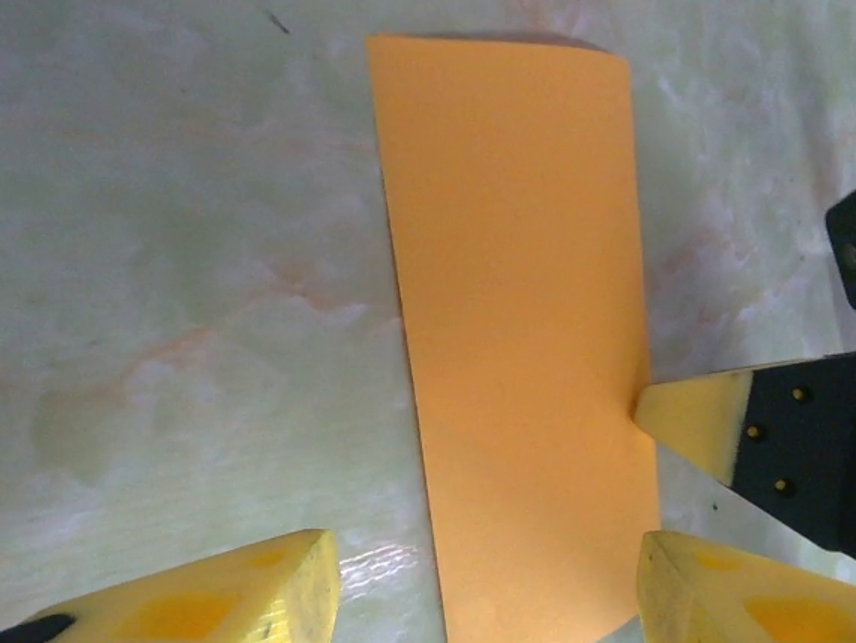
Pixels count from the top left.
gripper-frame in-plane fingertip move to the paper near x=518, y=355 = 0.9 cm to the right; 2.4 cm down.
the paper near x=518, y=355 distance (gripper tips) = 9.8 cm.
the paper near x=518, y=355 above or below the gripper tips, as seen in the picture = Above.
